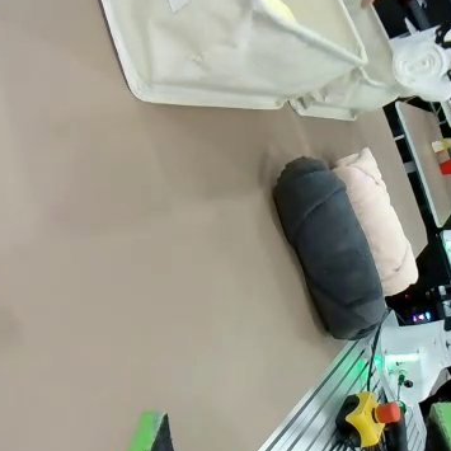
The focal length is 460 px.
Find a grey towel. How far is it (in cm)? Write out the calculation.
Position in the image: (329, 247)
Edge pixels: (298, 260), (365, 234)
Apparent span = √((365 - 298)² + (260 - 234)²) = 72 px
Physical span ≈ 8.1 cm
Distance = focal length · physical span / apparent span = 460 · 8.1 / 72 = 51.8 cm
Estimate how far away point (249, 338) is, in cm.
40.9
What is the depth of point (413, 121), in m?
1.998
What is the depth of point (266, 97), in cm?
50.3
